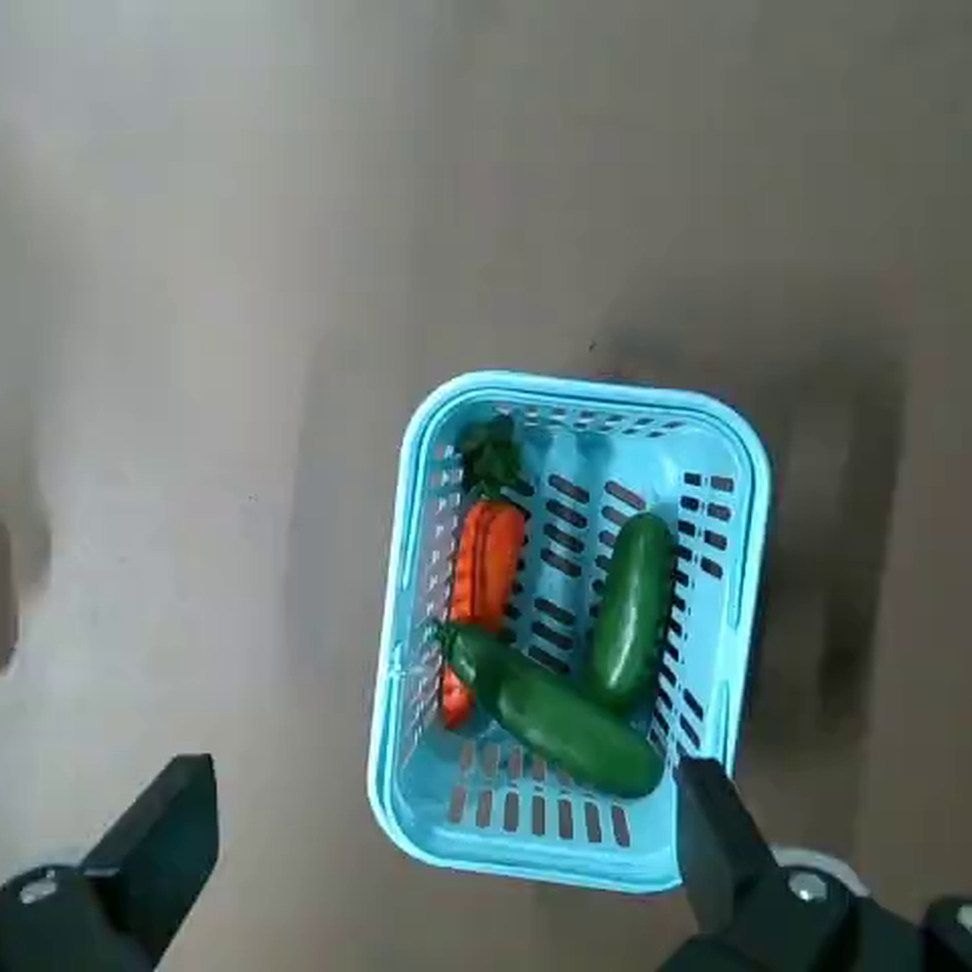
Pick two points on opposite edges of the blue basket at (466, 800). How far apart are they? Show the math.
True size ~ 27.1 cm
Edges: (534, 877), (596, 383)
Apparent size = sqrt((596 - 534)**2 + (877 - 383)**2) = 498 px
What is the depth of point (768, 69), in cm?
55.5
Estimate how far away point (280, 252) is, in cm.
57.8
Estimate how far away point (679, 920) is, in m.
0.585
